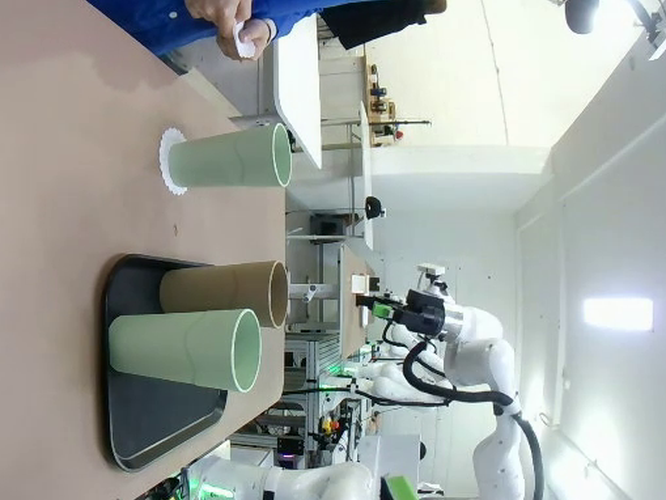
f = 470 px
Within the frame, could more equal-width items be lined up side by side to the right of the mint green cup at (210, 350) than to its left?
yes
Would lifting the black tray at (155, 415) straight up in the picture leave it on the left side of the image?
yes
